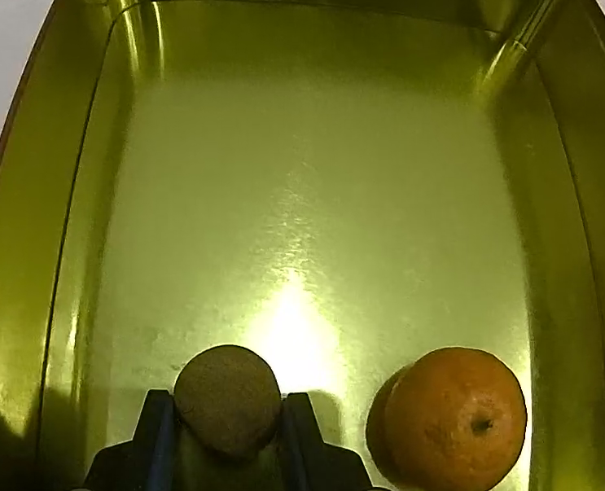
which nearer the orange seen at 456,422 vs the gold tin seen at 59,180:
The orange
the small brown kiwi seen at 230,409 depth from viewpoint:
107 mm
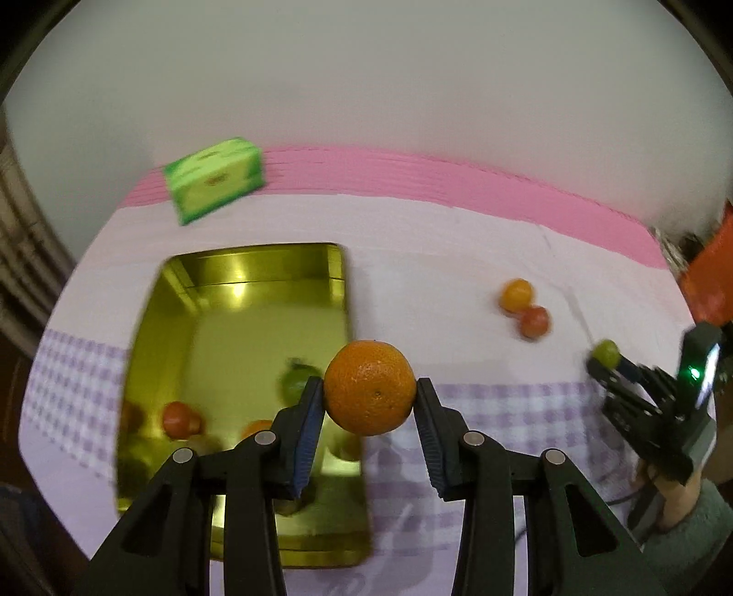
which nearer the orange tangerine seen at 370,388 vs the gold tin box seen at 151,330:
The orange tangerine
the surface at 279,85 depth from viewpoint:
326 mm
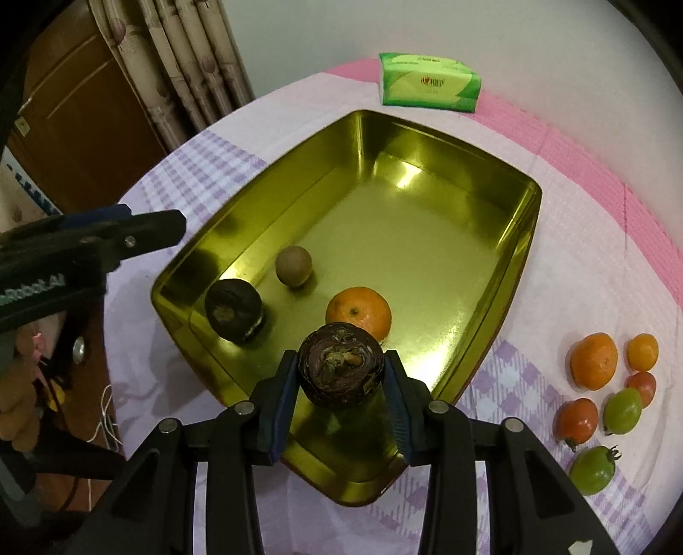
which nearer the surface at 468,388 vs the surface at 187,357:
The surface at 187,357
the surface at 218,355 depth from viewpoint:
164 mm
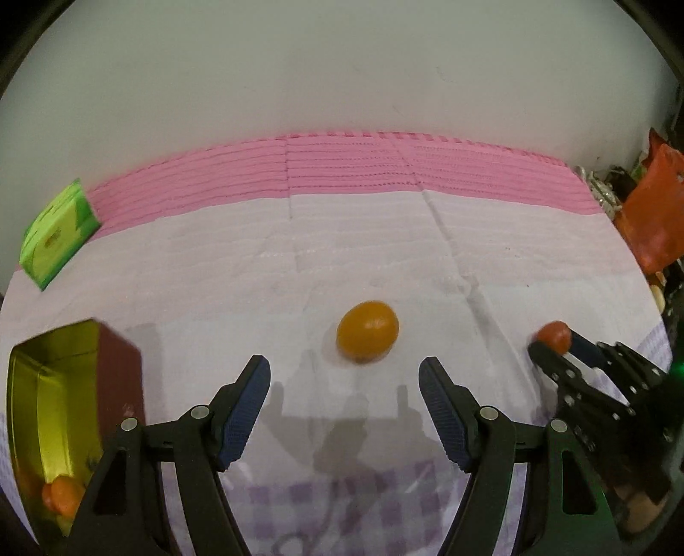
which nearer the surface at 153,266 vs the surface at 140,338:
The surface at 140,338
the orange-yellow tomato seen at 367,335 depth from viewpoint:
150 mm
